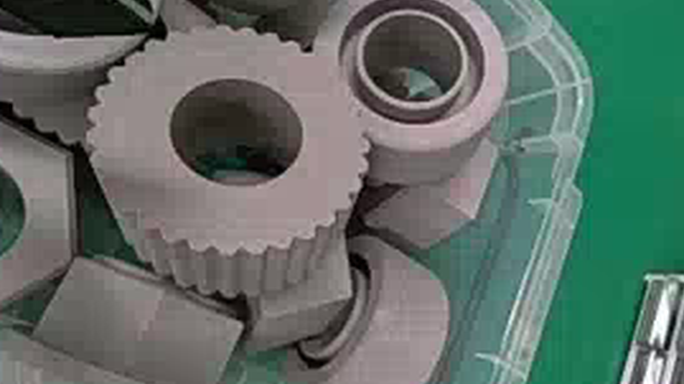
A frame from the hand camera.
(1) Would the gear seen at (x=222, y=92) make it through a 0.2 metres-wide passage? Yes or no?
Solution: yes
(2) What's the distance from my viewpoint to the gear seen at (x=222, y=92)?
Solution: about 23 centimetres
